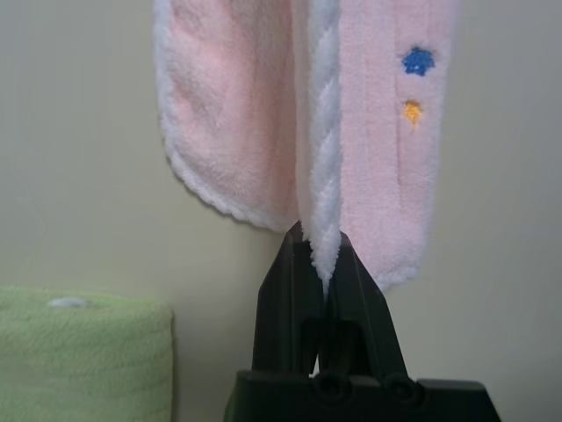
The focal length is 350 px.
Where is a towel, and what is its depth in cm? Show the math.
Pixel: (272, 135)
Edge pixels: (165, 144), (437, 144)
Apparent span = 437 - 165 = 272 px
Actual span ≈ 11.7 cm
Depth = focal length × actual span / apparent span = 350 × 11.7 / 272 = 15.1 cm
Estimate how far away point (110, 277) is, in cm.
15.7
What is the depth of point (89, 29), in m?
0.13
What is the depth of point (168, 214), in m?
0.15
